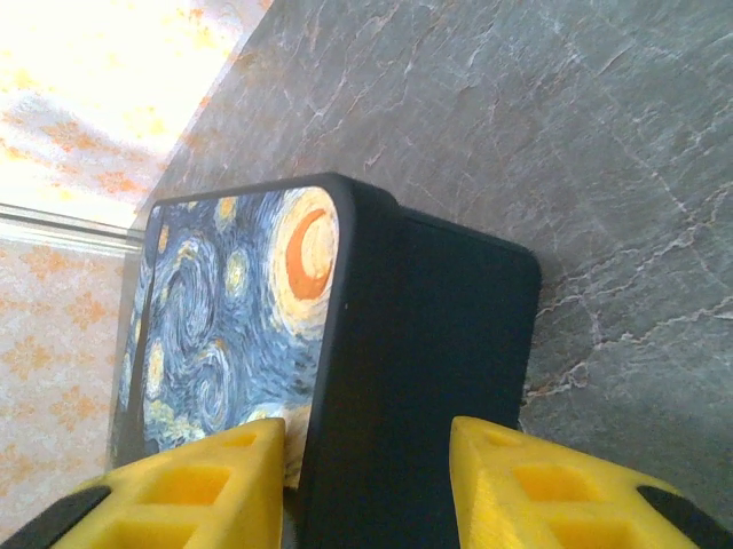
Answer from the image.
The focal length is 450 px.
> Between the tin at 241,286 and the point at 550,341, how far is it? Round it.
9 cm.
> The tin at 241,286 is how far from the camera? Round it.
12 cm.
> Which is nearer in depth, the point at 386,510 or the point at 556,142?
The point at 386,510.
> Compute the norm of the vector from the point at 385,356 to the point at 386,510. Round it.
4 cm.
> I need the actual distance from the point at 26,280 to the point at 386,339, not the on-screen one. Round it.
73 cm.
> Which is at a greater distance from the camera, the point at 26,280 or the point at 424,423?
The point at 26,280.
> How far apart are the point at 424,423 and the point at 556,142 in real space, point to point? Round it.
9 cm.
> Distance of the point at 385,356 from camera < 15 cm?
Yes.
